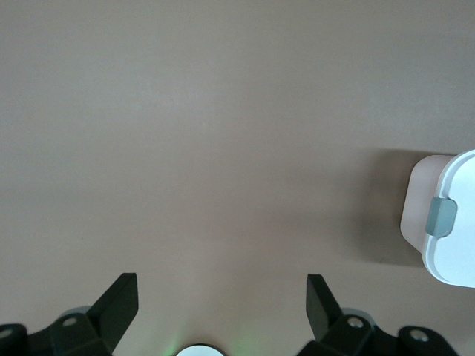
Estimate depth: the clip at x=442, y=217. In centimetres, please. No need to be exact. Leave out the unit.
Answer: 46
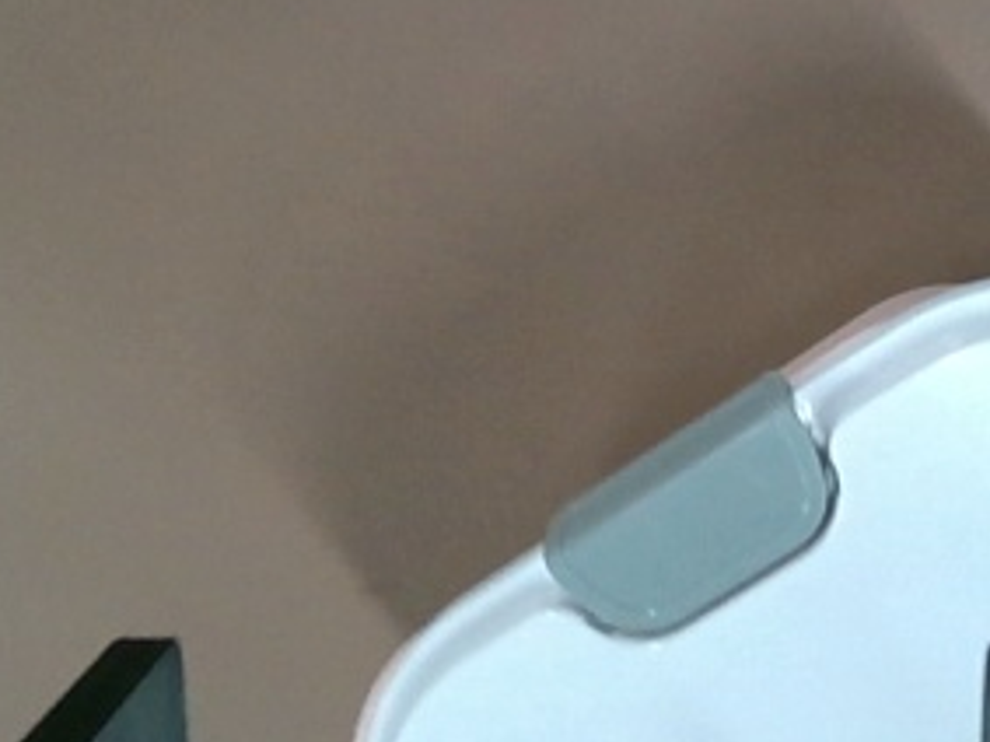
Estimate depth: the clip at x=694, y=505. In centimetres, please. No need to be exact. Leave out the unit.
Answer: 29
